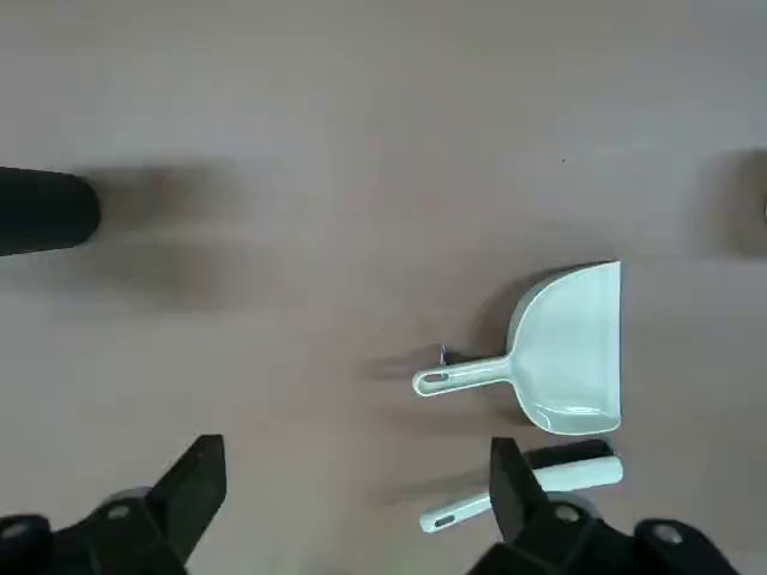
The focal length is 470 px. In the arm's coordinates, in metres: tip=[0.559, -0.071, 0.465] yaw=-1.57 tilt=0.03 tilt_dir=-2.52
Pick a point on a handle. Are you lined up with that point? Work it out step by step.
Handle: pixel (461, 376)
Going straight down, the gripper lands at: (379, 279)
Gap right in the picture ≈ 0.104 m
Gap up in the picture ≈ -0.118 m
Picture right, in the arm's axes = (cos(yaw), sin(yaw)) = (cos(-1.57), sin(-1.57)) = (0.001, -1.000)
Picture up, in the arm's axes = (-sin(yaw), cos(yaw)) = (1.000, 0.001)
Move = gap right · picture right + gap up · picture up = 0.104 · (0.001, -1.000) + (-0.118) · (1.000, 0.001) = (-0.118, -0.104) m
Goal = tip + move = (0.559, -0.071) + (-0.118, -0.104) = (0.441, -0.175) m
Distance to move = √((-0.118)² + (-0.104)²) = 0.157 m
Lined up (within 0.02 m)? 0.157 ≥ 0.02, so no
